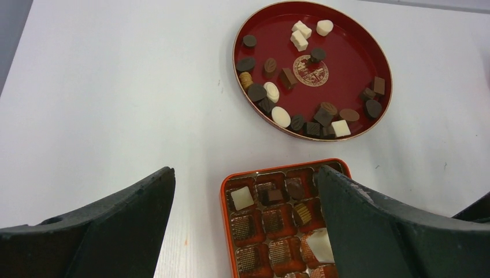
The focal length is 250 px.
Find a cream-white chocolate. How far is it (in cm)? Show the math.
Location: (298, 40)
Opposite edges: (293, 32), (305, 49)
Size in the image = √((305 - 293)² + (49 - 32)²) = 21 px
True size ≈ 3.9 cm
Depth = focal length × true size / size in the image = 250 × 3.9 / 21 = 46.4 cm
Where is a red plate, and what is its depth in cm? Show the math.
Location: (356, 62)
Opposite edges: (251, 71), (389, 71)
Size in the image = 389 - 251 = 138 px
True size ≈ 26.8 cm
Depth = focal length × true size / size in the image = 250 × 26.8 / 138 = 48.6 cm
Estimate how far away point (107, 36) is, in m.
0.435
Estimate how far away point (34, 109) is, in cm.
37.2
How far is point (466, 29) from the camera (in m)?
0.591
